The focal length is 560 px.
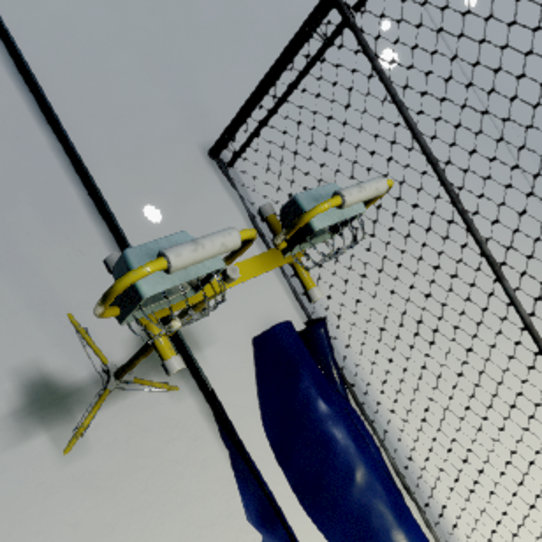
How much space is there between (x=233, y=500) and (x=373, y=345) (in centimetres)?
163

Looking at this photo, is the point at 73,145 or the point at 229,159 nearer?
the point at 73,145

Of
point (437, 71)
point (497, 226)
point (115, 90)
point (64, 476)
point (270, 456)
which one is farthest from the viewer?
point (437, 71)

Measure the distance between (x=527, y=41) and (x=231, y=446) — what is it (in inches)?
330

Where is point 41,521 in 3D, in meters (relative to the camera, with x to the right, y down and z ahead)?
(-1.15, 1.25, 2.63)

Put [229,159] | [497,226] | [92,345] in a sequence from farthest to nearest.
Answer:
1. [497,226]
2. [229,159]
3. [92,345]

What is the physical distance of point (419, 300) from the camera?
4754mm

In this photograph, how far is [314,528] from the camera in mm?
3273

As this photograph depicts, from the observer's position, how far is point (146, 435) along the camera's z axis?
3129 mm

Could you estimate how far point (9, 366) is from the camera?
9.53 ft

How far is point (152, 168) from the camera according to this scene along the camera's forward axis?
3832 mm

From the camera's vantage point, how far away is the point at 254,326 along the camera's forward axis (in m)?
3.70

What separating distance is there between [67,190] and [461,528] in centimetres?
358

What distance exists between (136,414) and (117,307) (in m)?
1.70

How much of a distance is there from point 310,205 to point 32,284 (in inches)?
73.9

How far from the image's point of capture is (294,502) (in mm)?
3288

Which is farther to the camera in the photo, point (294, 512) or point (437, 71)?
point (437, 71)

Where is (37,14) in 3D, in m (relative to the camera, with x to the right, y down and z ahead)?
(-1.51, -1.62, 3.88)

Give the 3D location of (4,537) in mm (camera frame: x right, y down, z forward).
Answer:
(-1289, 1285, 2524)

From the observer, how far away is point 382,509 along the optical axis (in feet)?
10.9

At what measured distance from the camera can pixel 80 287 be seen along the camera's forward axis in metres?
3.32

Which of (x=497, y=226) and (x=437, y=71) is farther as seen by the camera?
(x=437, y=71)

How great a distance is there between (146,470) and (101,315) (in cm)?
180
